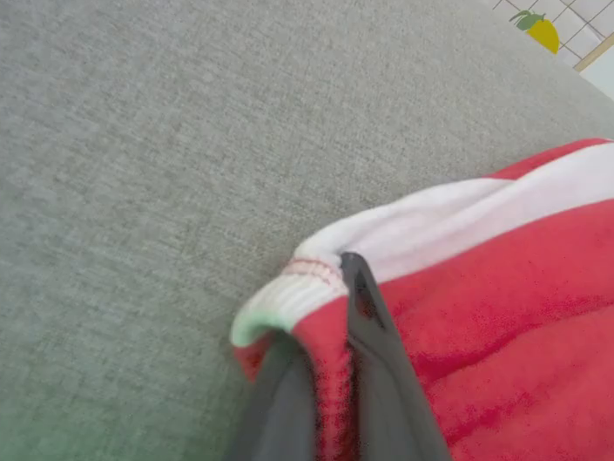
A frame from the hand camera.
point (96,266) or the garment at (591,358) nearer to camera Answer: point (96,266)
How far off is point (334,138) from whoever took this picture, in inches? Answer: 5.4 inches
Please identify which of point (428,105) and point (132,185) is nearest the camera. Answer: point (132,185)
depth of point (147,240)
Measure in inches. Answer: 3.8 inches
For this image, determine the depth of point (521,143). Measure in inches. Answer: 7.4 inches
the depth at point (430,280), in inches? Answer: 4.8 inches
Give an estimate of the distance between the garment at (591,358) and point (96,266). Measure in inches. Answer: 5.5 inches
